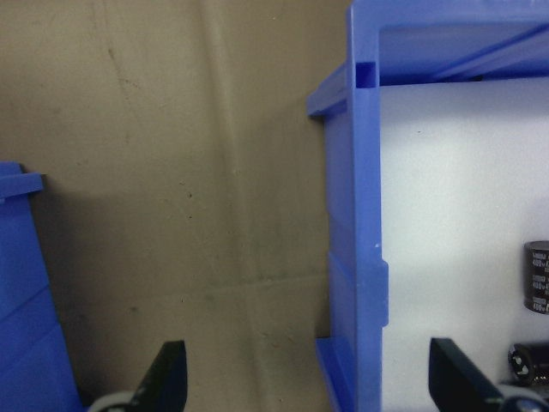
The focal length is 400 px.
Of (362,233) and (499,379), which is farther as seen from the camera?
(499,379)

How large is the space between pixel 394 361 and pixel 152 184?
0.231 metres

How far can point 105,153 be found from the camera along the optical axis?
29.3cm

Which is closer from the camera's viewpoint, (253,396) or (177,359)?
(177,359)

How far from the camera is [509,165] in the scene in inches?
11.46

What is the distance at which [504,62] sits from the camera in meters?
0.230

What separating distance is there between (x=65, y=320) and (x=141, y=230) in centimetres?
9.4

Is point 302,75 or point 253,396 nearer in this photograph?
point 302,75

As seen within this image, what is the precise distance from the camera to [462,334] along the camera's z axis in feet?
1.015

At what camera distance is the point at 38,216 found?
29.6cm

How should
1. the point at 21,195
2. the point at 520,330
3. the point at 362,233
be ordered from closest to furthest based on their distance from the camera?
the point at 362,233 → the point at 21,195 → the point at 520,330

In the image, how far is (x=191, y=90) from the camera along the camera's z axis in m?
0.290

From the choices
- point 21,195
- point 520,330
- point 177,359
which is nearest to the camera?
point 177,359

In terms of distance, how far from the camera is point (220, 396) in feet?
1.069

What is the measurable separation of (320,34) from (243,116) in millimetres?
82

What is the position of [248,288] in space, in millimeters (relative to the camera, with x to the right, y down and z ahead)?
(-23, 66, 314)

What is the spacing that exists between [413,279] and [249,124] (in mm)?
170

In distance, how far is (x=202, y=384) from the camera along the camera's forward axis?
12.73 inches

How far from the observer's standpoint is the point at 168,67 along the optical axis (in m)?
0.287

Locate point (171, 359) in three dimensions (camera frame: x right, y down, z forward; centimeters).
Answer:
(-3.5, 5.0, 13.0)

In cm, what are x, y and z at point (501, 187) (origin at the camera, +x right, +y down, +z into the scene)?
(16.6, -1.3, 29.4)

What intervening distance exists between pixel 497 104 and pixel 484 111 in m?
0.011

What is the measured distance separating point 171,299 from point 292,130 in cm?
16.2
